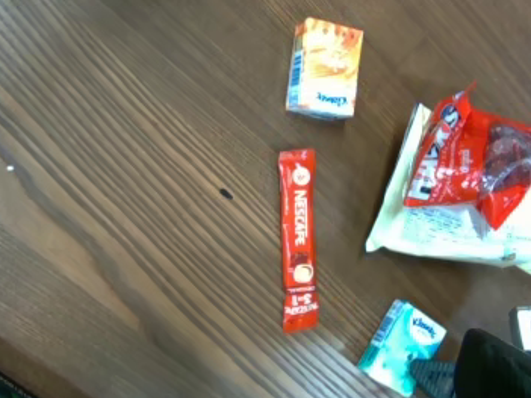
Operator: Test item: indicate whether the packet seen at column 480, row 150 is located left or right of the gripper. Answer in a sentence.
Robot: The packet seen at column 480, row 150 lies to the gripper's right.
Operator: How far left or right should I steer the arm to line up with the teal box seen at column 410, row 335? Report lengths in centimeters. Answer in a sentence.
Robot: With respect to the gripper tips, the lateral displacement of the teal box is 18.0 cm to the right.
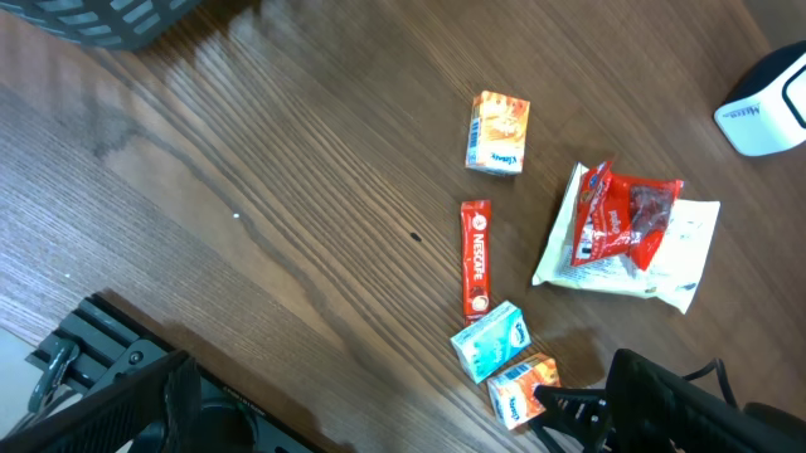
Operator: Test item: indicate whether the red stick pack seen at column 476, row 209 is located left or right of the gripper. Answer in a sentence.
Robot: The red stick pack seen at column 476, row 209 lies to the gripper's right.
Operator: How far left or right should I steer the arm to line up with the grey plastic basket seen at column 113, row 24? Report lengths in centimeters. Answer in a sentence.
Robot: With respect to the gripper tips, the lateral displacement of the grey plastic basket is 19.1 cm to the left.
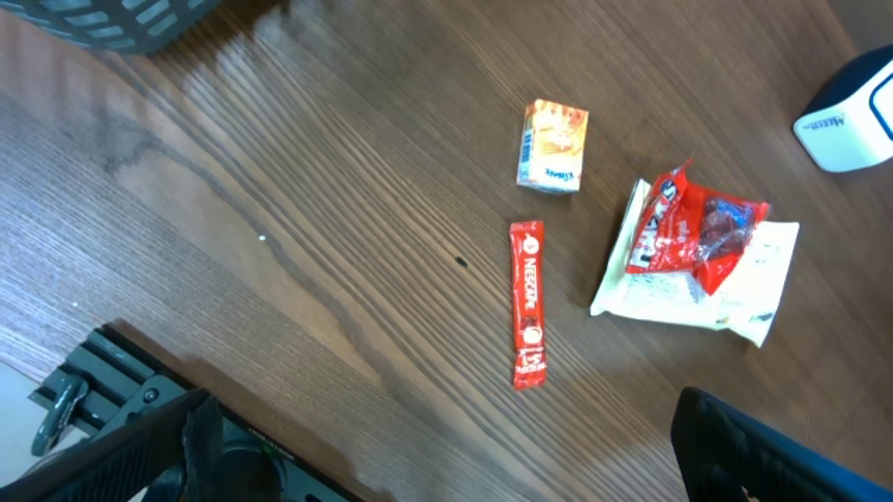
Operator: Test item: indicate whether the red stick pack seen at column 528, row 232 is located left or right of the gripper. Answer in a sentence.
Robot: The red stick pack seen at column 528, row 232 lies to the gripper's right.
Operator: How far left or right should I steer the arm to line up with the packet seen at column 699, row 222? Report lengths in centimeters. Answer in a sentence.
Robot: With respect to the gripper tips, the lateral displacement of the packet seen at column 699, row 222 is 22.1 cm to the right.
